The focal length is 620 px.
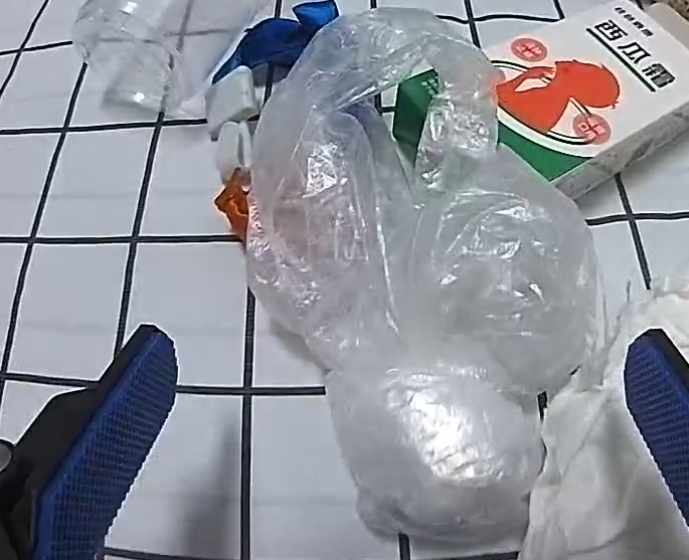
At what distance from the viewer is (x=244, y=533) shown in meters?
0.146

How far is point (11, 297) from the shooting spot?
17.9cm

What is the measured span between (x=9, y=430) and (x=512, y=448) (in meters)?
0.137

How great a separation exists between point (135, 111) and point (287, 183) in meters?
0.095

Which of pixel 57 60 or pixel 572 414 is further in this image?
pixel 57 60

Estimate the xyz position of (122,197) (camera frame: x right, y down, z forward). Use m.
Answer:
(-0.074, -0.025, 0.194)

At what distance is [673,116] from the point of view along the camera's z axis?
0.547ft

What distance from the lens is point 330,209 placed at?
14.2 centimetres

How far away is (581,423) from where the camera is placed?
135 mm

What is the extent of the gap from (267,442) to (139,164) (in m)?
0.103

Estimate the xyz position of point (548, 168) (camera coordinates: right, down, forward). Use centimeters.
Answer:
(5.5, -2.9, 15.6)

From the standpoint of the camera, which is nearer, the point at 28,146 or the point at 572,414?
the point at 572,414

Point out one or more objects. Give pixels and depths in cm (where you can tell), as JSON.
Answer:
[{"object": "red-green carton", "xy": [593, 98], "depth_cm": 16.6}, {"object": "crumpled clear plastic bag", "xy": [422, 258]}]

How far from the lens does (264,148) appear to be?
0.514ft

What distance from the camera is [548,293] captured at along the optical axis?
126mm

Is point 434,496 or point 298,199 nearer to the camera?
point 434,496

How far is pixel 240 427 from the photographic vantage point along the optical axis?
0.520 feet

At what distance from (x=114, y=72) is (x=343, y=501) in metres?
0.176
